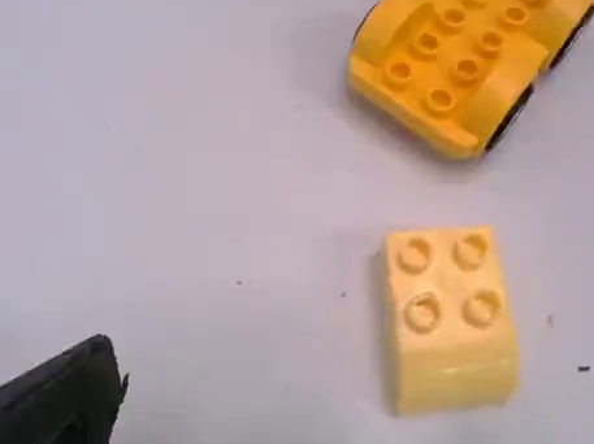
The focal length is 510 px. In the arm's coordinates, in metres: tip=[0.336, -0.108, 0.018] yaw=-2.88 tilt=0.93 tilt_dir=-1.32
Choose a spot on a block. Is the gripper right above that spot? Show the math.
Block: at (452, 351)
Spot straight below the gripper: (364, 388)
Gap right in the image ≈ 0.024 m
Gap up in the image ≈ 0.007 m
Image right, in the arm's axes = (cos(yaw), sin(yaw)) = (cos(-2.88), sin(-2.88)) = (-0.966, -0.259)
Image up, in the arm's axes = (-sin(yaw), cos(yaw)) = (0.259, -0.966)
Move = gap right · image right + gap up · image up = 0.024 · (-0.966, -0.259) + 0.007 · (0.259, -0.966) = (-0.021, -0.013) m
Target = tip + move = (0.336, -0.108) + (-0.021, -0.013) = (0.315, -0.121) m
Length of the move = √((-0.021)² + (-0.013)²) = 0.025 m
Lined up (within 0.02 m)? 0.025 ≥ 0.02, so no
